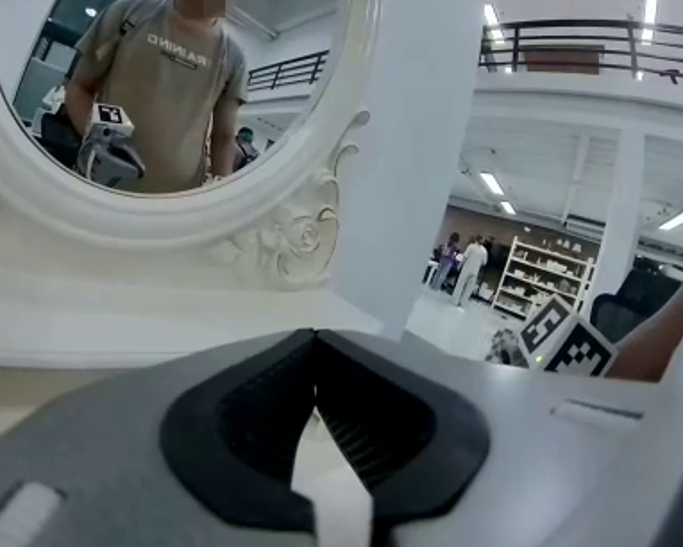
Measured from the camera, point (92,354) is 15.9 centimetres away.
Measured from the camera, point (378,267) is 66.7 centimetres away.
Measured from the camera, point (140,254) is 25.0 centimetres away.
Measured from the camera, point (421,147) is 61.8 centimetres away.
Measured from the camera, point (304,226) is 38.8 centimetres away.
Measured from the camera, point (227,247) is 33.0 centimetres away.
